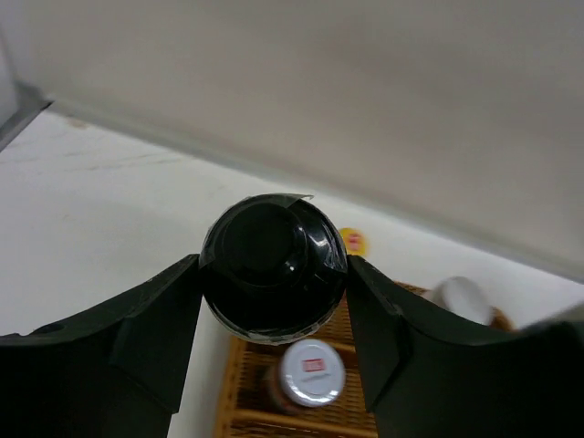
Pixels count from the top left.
does the point at (451,327) sit closer to the lens than the point at (533,261) does
(yes/no)

Yes.

So how far away from us is the short red-white-lidded jar near (311,372) in this picture (mm)?

340

camera-to-point at (72,25) minus camera-to-point at (375,318) (mm)?

394

Is the point at (468,99) at a shallower depth than the point at (391,362)? (yes/no)

No.

What's the straight distance from the point at (72,25) over to the short red-white-lidded jar near (311,372) (mm)?

552

Along the viewing direction, how far away is the point at (255,355) (mm)?

427

How far do you reckon the point at (375,318) is from the point at (533,261) (mm)?

772

